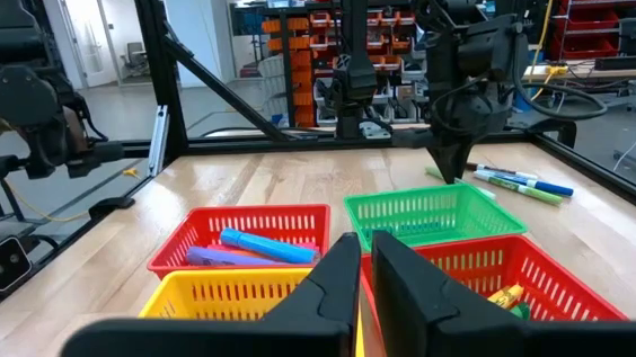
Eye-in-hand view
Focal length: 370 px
<question>The small group near (519, 184) vs the surface at (252, 70): is the first one farther from the camera?</question>
<answer>no</answer>
<question>Compute the depth of the surface at (387, 45) in camera coordinates. Answer in a sentence.</question>
<answer>The depth at the surface at (387, 45) is 2.2 m.</answer>
<question>does the surface at (433, 46) exceed 0.8 m in distance from the camera</question>
<answer>no</answer>
<question>Along the viewing direction, how far away is the surface at (121, 85)? Answer in a sentence.</question>
<answer>The z-distance from the camera to the surface at (121, 85) is 4.6 m.</answer>
<question>As seen in the photo, which lies farther from the camera: the surface at (627, 133) or the surface at (464, 78)? Answer in a sentence.</question>
<answer>In this photo, of the surface at (627, 133) and the surface at (464, 78), the more distant one is the surface at (627, 133).</answer>
<question>What depth would a depth sensor at the camera report for the surface at (440, 179)? Answer in a sentence.</question>
<answer>The range from the camera to the surface at (440, 179) is 0.6 m.</answer>
<question>How far off is the small group near (519, 184) from the surface at (440, 179)? Answer in a sentence.</question>
<answer>Going straight from the surface at (440, 179) to the small group near (519, 184) covers 0.1 m.</answer>
